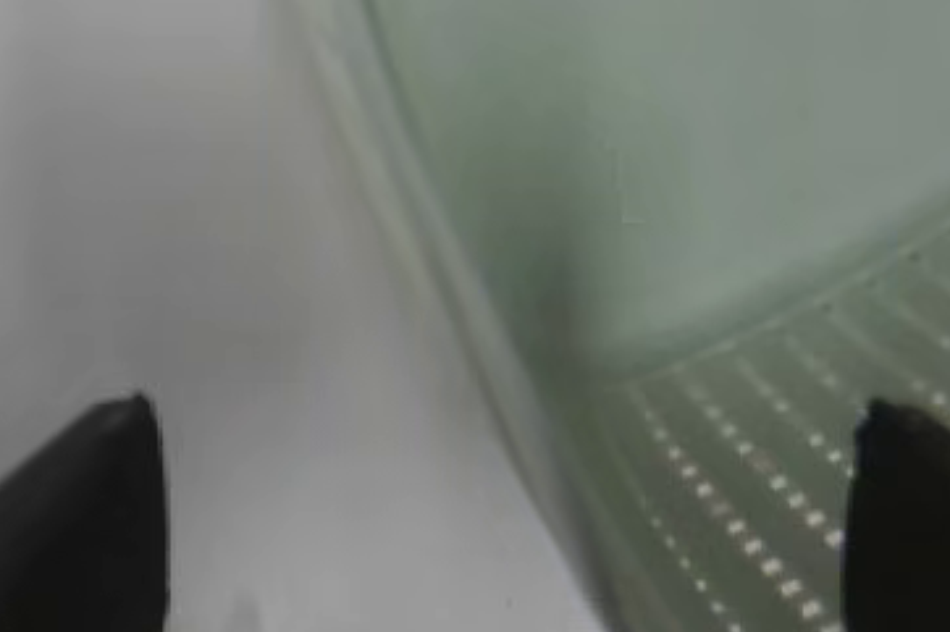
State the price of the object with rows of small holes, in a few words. Can't tell from the photo.
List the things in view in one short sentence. A green container with rows of small holes stands on a plain pale grey surface, with two dark gripper tips at the lower edges.
What distance is the basket @ (767, 38) from the robot's fingertips? 144 mm
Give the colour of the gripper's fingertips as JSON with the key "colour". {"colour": "black"}
